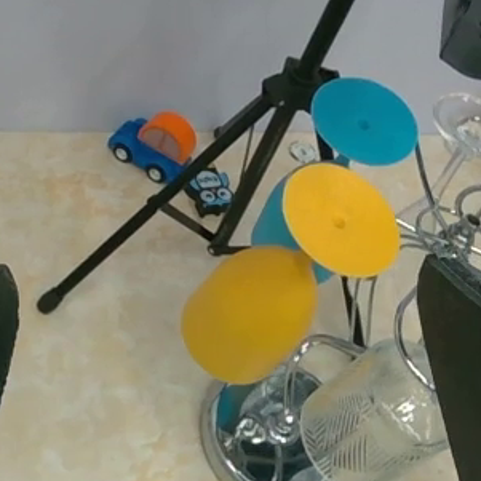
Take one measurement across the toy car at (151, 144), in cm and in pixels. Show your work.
True span ≈ 7.4 cm
Edges: (139, 164), (171, 113)
Apparent span = sqrt((171 - 139)^2 + (164 - 113)^2) = 60 px
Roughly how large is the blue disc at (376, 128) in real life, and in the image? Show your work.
True span ≈ 7.5 cm
Edges: (318, 88), (410, 152)
Apparent span = sqrt((410 - 318)^2 + (152 - 88)^2) = 112 px
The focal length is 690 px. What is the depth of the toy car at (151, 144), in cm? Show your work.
Depth = focal length * true span / apparent span = 690 * 7.4 / 60 = 85.1 cm
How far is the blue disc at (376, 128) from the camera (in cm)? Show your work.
Depth = focal length * true span / apparent span = 690 * 7.5 / 112 = 46.2 cm
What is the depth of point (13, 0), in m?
0.689
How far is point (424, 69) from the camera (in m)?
0.969
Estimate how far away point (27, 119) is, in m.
0.817
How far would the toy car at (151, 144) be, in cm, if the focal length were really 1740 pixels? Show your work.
Depth = focal length * true span / apparent span = 1740 * 7.4 / 60 = 214.6 cm
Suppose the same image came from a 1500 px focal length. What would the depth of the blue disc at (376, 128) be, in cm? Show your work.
Depth = focal length * true span / apparent span = 1500 * 7.5 / 112 = 100.4 cm
